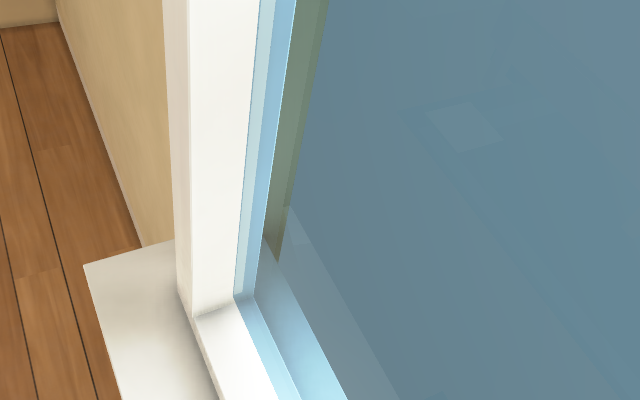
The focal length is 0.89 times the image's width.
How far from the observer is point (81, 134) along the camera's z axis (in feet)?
6.60

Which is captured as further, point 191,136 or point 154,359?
point 154,359

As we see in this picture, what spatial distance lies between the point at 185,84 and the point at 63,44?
215.6 cm

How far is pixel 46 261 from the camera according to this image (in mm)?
1680

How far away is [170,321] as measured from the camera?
2.349 feet

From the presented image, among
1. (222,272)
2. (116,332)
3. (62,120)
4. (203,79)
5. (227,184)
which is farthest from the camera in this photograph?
(62,120)

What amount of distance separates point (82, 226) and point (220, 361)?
1.28 m

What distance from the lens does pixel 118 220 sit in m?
1.81

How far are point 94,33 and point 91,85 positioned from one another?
0.45 m

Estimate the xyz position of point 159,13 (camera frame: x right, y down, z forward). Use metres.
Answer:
(-0.219, -0.254, 0.782)

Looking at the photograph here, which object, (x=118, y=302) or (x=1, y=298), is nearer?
(x=118, y=302)

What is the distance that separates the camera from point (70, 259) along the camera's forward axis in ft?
5.57

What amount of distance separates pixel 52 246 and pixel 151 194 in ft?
2.01

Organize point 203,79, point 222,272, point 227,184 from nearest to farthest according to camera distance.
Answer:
point 203,79, point 227,184, point 222,272

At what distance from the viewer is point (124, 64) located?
116.1 centimetres

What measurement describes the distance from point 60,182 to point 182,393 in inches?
55.68

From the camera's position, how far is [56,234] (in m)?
1.74

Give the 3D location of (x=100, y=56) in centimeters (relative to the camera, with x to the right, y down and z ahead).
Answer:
(-56.3, -36.8, 147.2)

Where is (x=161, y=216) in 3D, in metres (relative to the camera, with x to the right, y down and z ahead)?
(-0.344, 0.036, 1.245)

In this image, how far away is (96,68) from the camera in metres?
1.62

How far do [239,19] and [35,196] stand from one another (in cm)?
165.8

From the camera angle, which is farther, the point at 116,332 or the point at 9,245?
the point at 9,245

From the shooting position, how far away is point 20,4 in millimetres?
2259
